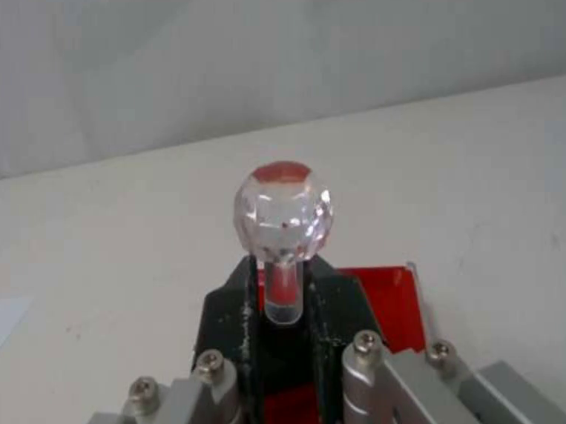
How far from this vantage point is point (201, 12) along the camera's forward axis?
304 mm

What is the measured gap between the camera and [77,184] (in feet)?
1.06

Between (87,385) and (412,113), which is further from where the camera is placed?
(412,113)

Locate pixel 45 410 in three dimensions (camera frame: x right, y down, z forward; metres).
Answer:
(-0.112, 0.070, 0.160)

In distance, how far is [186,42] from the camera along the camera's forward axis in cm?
31.3

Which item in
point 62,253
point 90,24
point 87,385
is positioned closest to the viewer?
point 87,385

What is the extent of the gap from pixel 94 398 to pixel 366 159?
0.22m

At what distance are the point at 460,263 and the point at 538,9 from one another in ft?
0.71

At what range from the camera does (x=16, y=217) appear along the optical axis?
292 millimetres

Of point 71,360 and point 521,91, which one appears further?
point 521,91

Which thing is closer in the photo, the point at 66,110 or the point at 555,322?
the point at 555,322

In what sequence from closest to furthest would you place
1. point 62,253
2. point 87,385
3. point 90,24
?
point 87,385
point 62,253
point 90,24

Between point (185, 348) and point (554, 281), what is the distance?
0.19 meters

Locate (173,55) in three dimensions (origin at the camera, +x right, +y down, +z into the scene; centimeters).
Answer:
(-9.8, -10.4, 31.7)

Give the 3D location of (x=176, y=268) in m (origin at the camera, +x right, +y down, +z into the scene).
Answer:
(-0.068, 0.027, 0.223)

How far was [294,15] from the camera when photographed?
0.31 meters

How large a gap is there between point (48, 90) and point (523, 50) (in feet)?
1.40

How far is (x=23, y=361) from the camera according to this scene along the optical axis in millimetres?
181

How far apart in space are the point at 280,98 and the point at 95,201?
176 millimetres

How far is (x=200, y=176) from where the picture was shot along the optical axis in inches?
11.99

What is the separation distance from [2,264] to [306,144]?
0.818 feet

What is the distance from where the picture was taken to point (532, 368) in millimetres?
153

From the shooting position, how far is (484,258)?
7.96 inches
